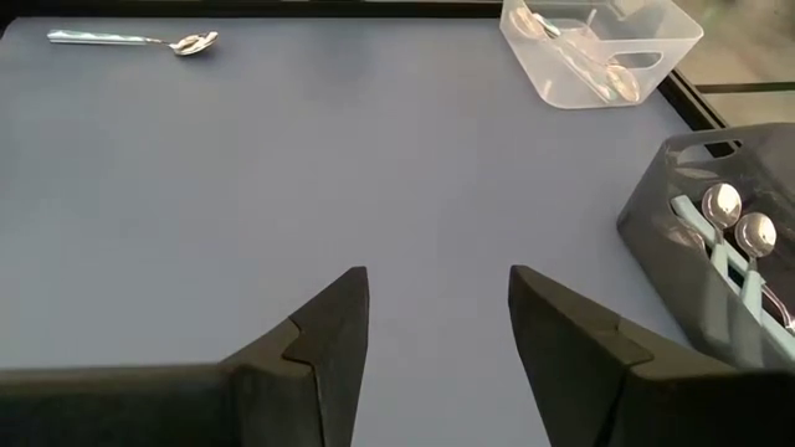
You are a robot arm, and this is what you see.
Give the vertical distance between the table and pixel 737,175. 4.0 centimetres
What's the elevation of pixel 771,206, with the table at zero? 2.5 centimetres
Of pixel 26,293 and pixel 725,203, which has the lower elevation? Pixel 26,293
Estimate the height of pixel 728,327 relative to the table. 3.2 centimetres
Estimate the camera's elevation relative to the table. 26.8 centimetres
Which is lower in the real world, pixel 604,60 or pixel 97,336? Pixel 97,336
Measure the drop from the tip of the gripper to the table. 16.9 centimetres
